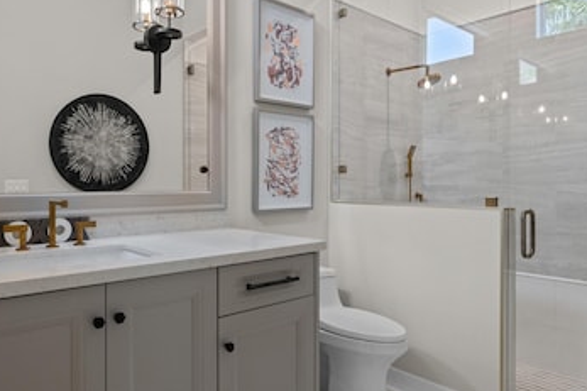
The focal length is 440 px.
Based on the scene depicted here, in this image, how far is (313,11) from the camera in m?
2.57

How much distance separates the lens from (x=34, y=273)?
0.99 m

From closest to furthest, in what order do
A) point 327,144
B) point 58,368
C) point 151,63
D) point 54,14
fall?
1. point 58,368
2. point 54,14
3. point 151,63
4. point 327,144

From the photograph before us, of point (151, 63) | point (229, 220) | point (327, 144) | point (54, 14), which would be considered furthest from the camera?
point (327, 144)

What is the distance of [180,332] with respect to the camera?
1291mm

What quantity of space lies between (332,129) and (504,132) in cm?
100

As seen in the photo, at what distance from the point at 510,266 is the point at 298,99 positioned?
1.28m

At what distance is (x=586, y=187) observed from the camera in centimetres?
293

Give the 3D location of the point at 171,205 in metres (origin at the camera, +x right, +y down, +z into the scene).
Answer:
(-0.54, 0.04, 1.86)

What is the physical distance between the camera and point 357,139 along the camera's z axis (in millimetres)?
2804

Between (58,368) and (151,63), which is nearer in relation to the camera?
(58,368)

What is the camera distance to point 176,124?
73.7 inches

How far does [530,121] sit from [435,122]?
0.51 meters

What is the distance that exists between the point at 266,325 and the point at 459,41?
2.12 m

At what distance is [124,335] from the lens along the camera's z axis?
115 cm

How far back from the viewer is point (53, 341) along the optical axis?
1008 mm

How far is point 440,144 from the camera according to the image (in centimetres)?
290

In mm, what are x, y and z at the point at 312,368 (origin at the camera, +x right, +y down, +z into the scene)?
(51, 650, 1751)

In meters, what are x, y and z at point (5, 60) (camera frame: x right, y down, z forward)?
(-0.98, -0.46, 1.35)

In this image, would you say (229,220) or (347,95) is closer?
(229,220)

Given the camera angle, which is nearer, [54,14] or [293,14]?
[54,14]

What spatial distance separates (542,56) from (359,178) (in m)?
1.24

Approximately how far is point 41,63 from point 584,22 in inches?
115
